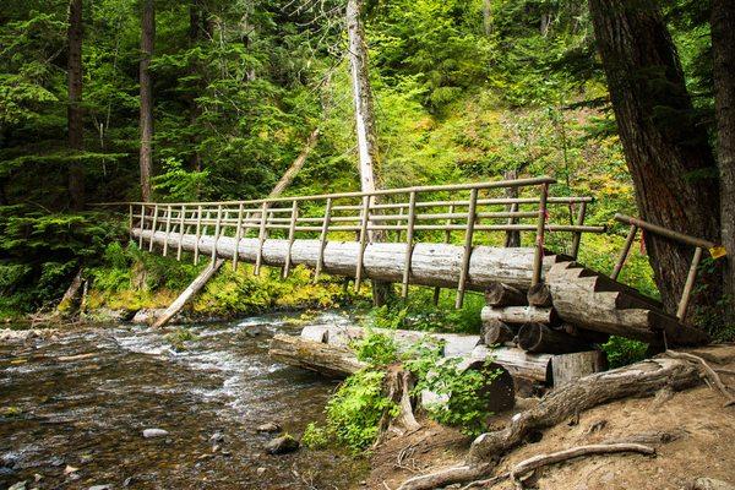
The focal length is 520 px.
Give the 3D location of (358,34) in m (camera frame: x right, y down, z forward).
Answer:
(-0.22, -5.08, 12.66)

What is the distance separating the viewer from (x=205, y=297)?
16578mm

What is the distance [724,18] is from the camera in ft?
18.8

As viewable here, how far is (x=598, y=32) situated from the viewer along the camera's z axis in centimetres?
684

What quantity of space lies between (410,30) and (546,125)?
11513mm

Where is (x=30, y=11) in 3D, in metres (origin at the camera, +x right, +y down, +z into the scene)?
(-12.02, -8.31, 18.66)

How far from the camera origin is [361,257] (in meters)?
9.51

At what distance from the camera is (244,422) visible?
7.40 metres

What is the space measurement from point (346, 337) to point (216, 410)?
2.58 meters

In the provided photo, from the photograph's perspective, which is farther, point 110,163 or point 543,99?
point 110,163

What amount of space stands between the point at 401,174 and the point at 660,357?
12.2 m

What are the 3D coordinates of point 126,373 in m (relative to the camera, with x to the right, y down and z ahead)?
(-4.72, 2.51, 10.27)

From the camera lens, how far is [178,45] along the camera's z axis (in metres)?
23.0

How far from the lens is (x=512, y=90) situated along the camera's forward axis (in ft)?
74.7

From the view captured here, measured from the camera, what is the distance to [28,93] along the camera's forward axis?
55.2ft

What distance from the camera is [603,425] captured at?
4609 mm

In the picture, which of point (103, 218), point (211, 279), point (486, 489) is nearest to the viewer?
point (486, 489)

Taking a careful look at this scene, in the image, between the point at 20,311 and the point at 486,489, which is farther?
the point at 20,311

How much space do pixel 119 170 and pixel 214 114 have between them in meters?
7.45

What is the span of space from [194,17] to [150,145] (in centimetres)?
567

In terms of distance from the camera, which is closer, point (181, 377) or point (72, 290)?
point (181, 377)

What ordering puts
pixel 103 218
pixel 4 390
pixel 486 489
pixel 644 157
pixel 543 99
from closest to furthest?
pixel 486 489
pixel 644 157
pixel 4 390
pixel 543 99
pixel 103 218

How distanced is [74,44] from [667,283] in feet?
68.4
